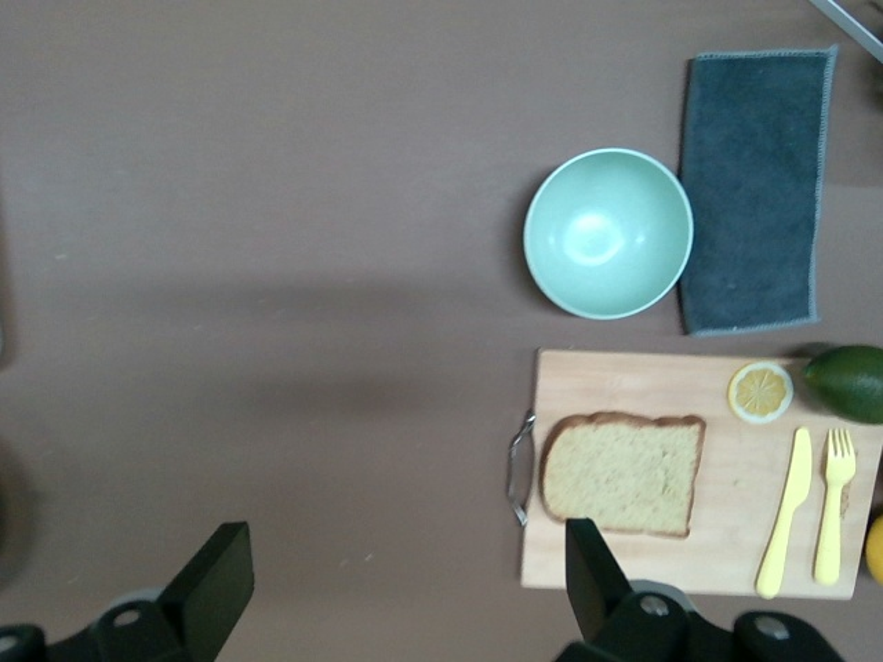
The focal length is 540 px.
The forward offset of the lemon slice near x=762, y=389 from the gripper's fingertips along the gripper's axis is 31.6cm.
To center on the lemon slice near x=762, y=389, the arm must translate right.
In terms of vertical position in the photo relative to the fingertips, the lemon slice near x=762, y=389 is further up.
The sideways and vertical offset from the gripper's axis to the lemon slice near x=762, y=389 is 30.4cm to the right and 2.9cm down.
